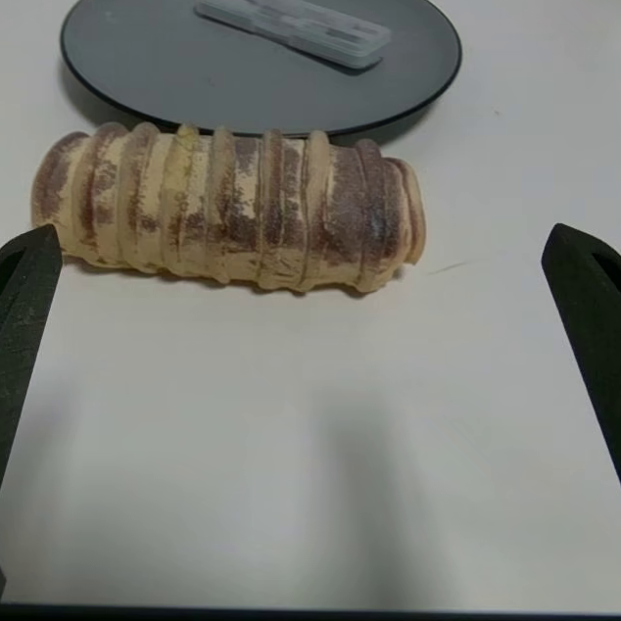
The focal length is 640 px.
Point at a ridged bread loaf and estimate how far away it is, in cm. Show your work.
Pixel: (231, 206)
Edge pixels: (31, 196), (424, 219)
Size in the image = √((424 - 31)² + (219 - 196)²) = 394 px
Real size ≈ 15.1 cm
Distance from the camera = focal length × real size / size in the image = 640 × 15.1 / 394 = 24.5 cm
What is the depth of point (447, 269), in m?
0.268
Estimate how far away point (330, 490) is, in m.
0.195
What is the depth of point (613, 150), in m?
0.339
